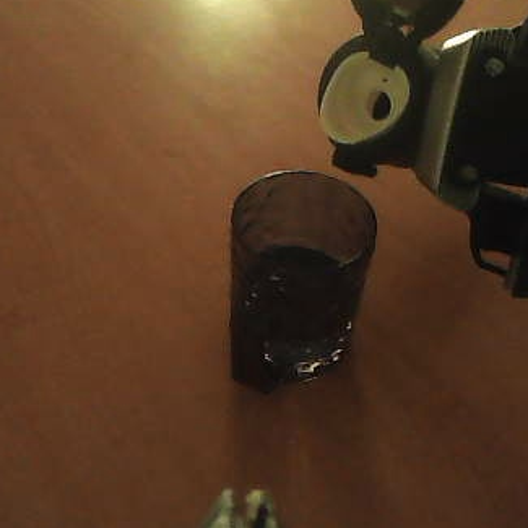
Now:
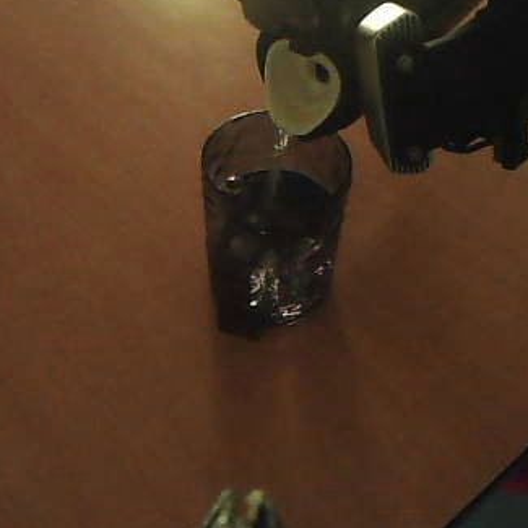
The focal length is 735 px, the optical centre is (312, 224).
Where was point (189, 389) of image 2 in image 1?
[207, 441]
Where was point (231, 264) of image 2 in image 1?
[252, 315]
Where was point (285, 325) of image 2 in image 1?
[300, 382]
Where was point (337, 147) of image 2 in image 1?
[364, 211]
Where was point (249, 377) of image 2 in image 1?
[267, 433]
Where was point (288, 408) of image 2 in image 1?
[305, 467]
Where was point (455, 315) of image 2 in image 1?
[475, 381]
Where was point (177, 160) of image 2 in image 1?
[207, 211]
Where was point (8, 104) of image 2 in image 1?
[48, 150]
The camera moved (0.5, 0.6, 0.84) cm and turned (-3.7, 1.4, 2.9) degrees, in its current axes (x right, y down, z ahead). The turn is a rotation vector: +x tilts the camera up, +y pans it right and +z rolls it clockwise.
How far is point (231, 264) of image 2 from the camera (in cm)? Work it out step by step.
Match in image 1: (252, 315)
Lens distortion: small
Corrected for the turn = (252, 315) rotated by (3.7, -1.4, -2.9) degrees = (238, 271)
Parallax in x = 238 - 231 = 7 px, too small to triangulate
Depth by eye ~ 38.6 cm
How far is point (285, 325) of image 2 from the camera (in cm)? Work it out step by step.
Match in image 1: (300, 382)
Lens distortion: small
Corrected for the turn = (300, 382) rotated by (3.7, -1.4, -2.9) degrees = (289, 334)
Parallax in y = 334 - 325 = 9 px, too small to triangulate
Depth by eye ~ 42.8 cm
